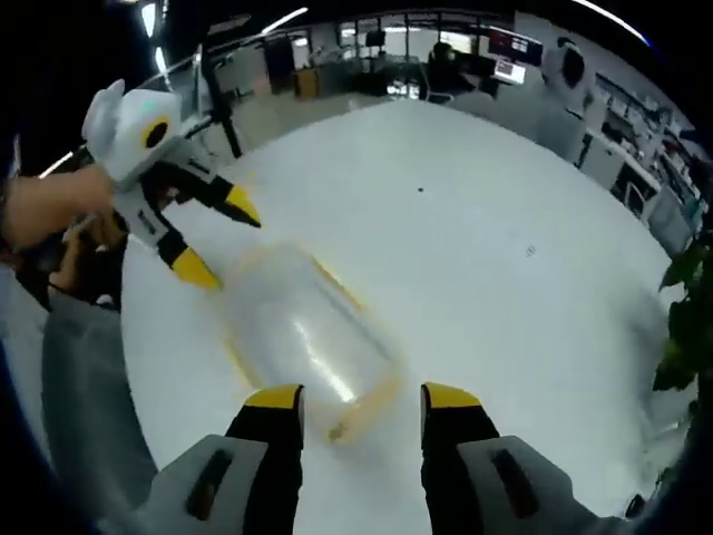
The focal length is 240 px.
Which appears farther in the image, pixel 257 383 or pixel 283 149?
pixel 283 149

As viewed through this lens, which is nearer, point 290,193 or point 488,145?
point 290,193

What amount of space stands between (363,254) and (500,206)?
0.862 feet

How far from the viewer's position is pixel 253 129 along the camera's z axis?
2.846m

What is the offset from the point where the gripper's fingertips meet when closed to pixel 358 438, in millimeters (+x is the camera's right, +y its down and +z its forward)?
(-13, 97, 52)

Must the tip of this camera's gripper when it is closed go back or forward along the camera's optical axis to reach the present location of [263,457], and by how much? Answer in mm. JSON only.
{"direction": "back", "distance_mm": 78}

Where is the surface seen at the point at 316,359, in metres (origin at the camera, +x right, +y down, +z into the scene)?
(-0.044, 0.088, 0.230)

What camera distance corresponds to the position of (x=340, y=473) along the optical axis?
15.9 cm

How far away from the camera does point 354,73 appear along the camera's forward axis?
3.560 metres

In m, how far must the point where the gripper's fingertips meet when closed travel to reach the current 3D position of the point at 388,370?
0.100

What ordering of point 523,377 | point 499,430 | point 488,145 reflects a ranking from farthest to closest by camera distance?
point 488,145 → point 523,377 → point 499,430

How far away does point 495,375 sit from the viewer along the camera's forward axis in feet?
0.652

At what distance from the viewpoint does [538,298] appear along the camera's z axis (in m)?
0.242

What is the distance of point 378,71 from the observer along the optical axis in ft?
11.868

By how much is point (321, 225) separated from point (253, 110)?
4.783 meters

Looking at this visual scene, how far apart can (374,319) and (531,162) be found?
0.617 m

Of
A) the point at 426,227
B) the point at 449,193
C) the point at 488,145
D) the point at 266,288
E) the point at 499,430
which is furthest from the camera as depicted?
the point at 488,145

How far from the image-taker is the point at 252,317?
0.869 ft

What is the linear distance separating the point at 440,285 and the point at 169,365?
37.5cm

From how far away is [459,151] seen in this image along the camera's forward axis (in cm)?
48.1

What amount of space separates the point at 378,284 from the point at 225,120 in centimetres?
83.5

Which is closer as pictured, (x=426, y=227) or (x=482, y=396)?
(x=482, y=396)

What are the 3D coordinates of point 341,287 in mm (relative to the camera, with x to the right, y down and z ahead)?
(-22, 15, 280)

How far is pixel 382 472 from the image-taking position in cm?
15.7

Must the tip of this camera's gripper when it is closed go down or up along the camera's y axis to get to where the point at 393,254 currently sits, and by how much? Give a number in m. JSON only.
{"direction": "up", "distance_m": 0.080}

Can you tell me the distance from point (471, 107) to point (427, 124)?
4.834ft

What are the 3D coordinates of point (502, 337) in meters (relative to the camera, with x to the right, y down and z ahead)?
(0.159, 0.070, 0.221)
